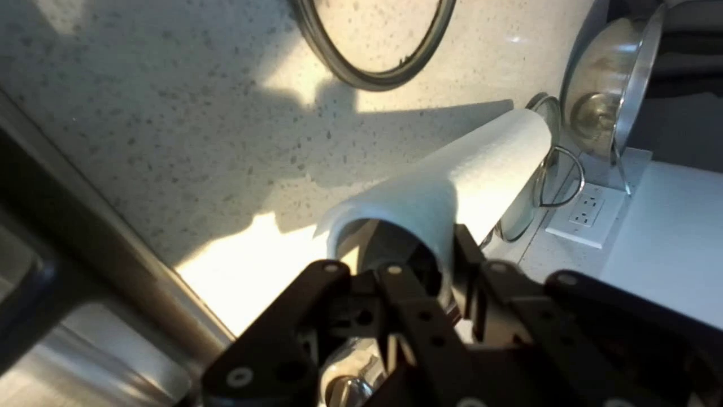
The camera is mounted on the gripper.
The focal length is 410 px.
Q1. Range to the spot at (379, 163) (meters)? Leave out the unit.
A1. 0.244

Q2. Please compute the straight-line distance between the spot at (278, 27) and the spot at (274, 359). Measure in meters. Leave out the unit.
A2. 0.128

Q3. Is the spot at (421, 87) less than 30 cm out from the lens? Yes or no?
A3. Yes.

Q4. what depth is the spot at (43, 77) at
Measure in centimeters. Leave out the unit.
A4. 11.1

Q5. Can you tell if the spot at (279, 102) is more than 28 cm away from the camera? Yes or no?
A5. No.

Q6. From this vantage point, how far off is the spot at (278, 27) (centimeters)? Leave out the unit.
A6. 16.3

